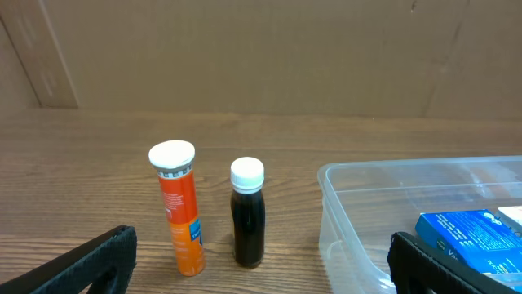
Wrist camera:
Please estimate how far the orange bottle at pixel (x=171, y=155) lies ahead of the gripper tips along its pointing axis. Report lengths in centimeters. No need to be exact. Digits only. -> 10
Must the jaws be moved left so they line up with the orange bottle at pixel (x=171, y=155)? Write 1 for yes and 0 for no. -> 1
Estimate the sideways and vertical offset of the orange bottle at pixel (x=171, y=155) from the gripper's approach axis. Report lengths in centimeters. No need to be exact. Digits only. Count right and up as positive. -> [-7, -2]
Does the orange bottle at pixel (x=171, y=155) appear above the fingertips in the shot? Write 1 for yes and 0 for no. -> 1
